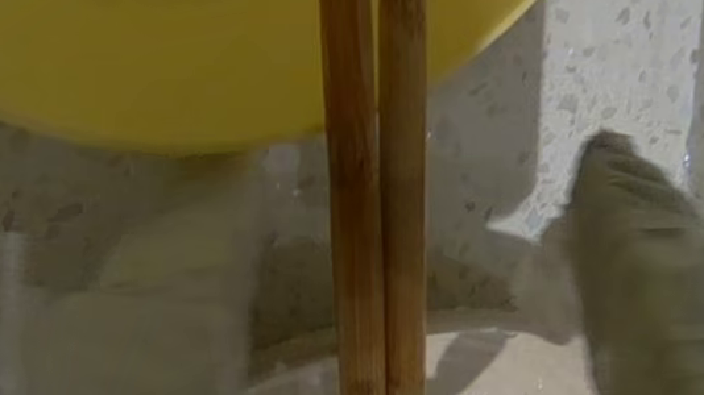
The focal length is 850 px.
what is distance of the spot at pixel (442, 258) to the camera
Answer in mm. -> 182 millimetres
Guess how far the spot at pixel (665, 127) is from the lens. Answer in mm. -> 199 millimetres
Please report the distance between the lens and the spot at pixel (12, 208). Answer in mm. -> 147 millimetres
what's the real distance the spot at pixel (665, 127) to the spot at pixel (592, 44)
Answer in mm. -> 29 millimetres
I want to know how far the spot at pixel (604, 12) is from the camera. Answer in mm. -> 187 millimetres
